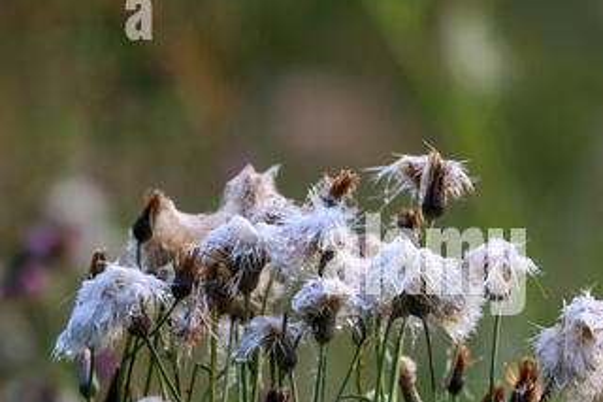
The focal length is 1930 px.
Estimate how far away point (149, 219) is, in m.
0.477
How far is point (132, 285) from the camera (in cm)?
44.1
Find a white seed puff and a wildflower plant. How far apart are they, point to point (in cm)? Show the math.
White seed puff: pixel (108, 308), depth ≈ 43.9 cm
Wildflower plant: pixel (287, 325), depth ≈ 45.1 cm
Difference in the image plane ≈ 4.0 cm
Depth difference = 45.1 - 43.9 = 1.2 cm
Straight-line distance = sqrt(difference in the image plane^2 + depth difference^2) = sqrt(4.0^2 + 1.2^2) = 4.2 cm
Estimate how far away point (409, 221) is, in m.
0.470
